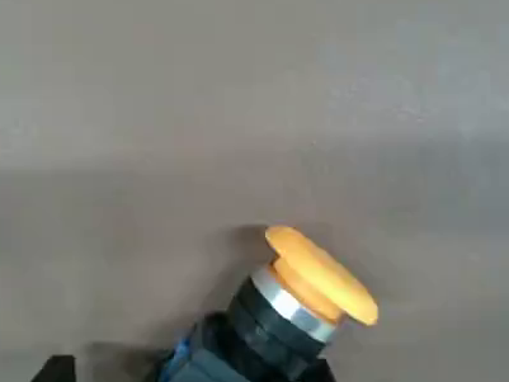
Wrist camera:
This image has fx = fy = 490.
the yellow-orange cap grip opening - 0.5 in
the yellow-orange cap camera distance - 4.7 in
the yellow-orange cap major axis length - 1.3 in
